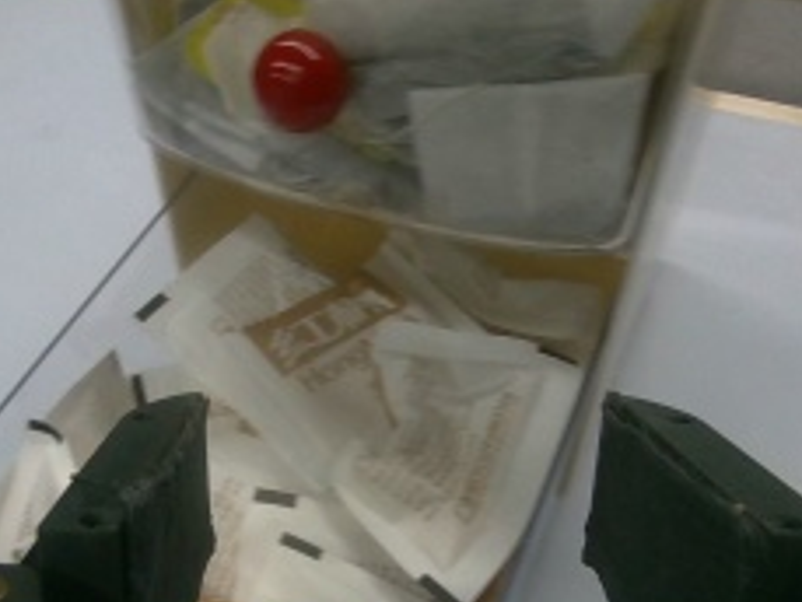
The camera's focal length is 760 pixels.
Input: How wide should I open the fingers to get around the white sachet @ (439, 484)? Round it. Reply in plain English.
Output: For the white sachet @ (439, 484), the width is 0.04 metres.
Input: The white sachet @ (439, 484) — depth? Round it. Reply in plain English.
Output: The camera depth at the white sachet @ (439, 484) is 0.17 metres.
